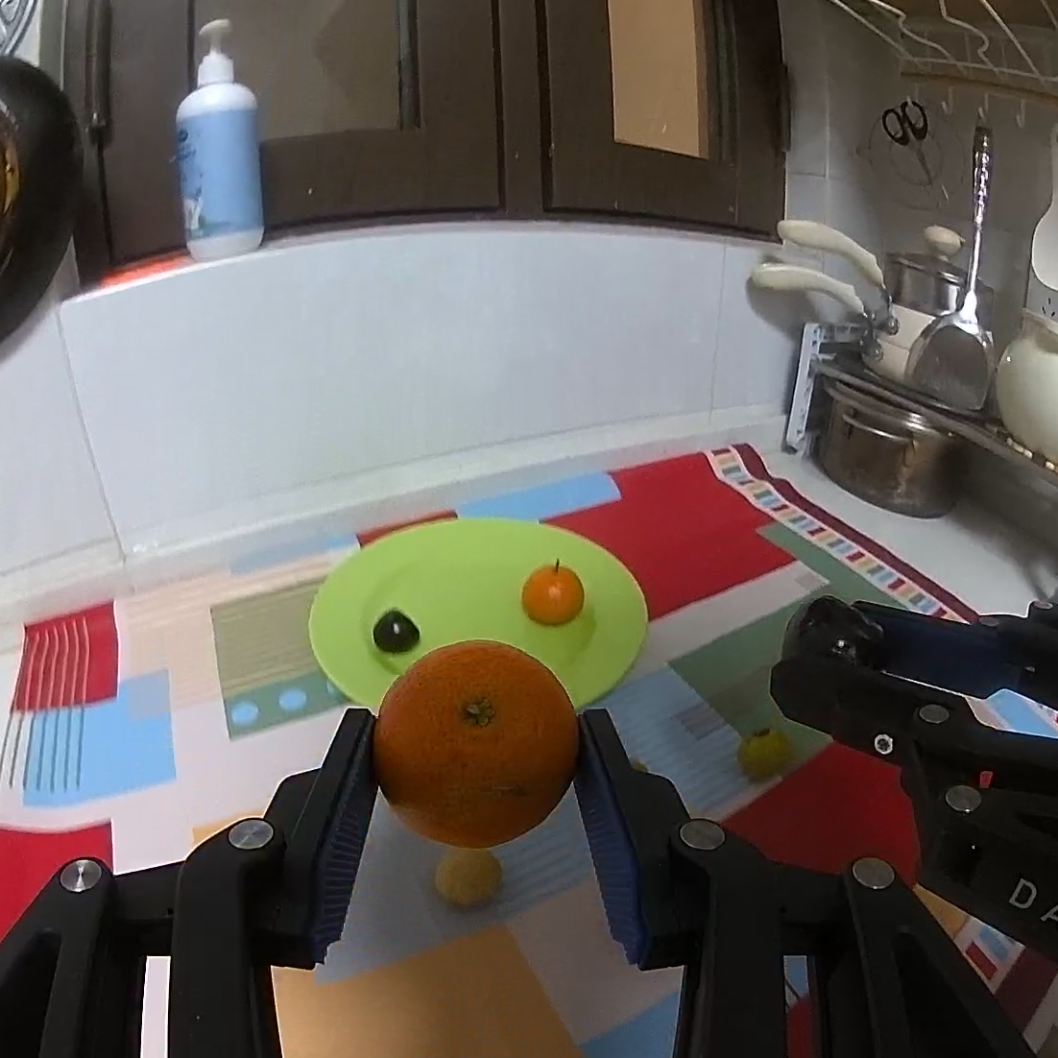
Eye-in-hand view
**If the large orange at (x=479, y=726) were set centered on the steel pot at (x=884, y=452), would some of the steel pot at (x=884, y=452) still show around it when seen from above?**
Yes.

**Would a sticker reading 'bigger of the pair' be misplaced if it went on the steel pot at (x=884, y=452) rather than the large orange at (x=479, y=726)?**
No.

